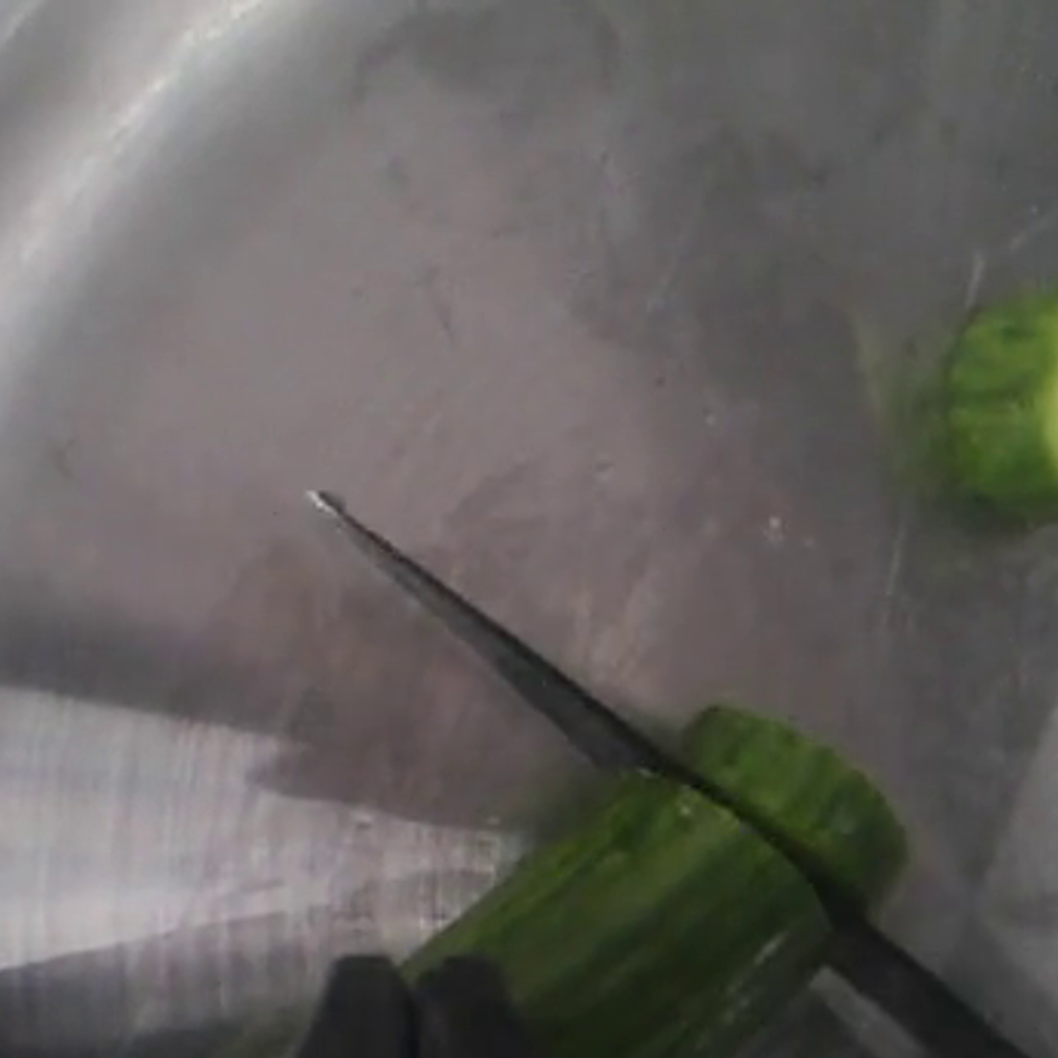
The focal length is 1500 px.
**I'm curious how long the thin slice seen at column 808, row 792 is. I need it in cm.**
2.2

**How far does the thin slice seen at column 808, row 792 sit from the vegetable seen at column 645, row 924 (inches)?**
0.8

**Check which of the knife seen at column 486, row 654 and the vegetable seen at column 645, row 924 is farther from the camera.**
knife

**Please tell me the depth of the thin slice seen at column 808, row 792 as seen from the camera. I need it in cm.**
13.4

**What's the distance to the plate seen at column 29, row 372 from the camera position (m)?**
0.147

